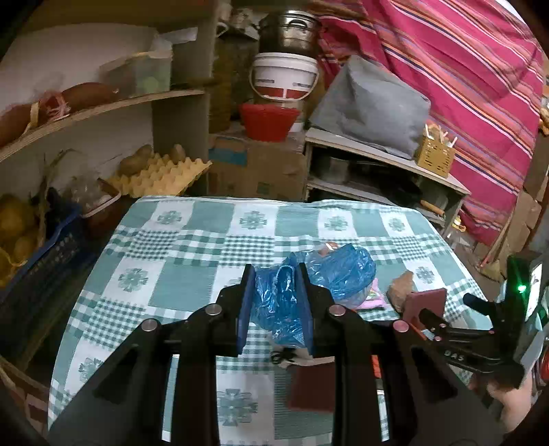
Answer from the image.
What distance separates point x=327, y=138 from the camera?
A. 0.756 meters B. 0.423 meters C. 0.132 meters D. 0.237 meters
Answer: A. 0.756 meters
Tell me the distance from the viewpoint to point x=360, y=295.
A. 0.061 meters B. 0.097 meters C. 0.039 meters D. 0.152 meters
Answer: D. 0.152 meters
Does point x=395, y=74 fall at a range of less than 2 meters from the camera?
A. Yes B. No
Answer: A. Yes
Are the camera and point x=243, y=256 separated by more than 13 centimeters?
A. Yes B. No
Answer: A. Yes
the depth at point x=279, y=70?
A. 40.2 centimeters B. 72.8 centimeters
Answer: B. 72.8 centimeters
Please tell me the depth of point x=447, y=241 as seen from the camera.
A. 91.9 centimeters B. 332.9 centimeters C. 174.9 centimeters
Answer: A. 91.9 centimeters
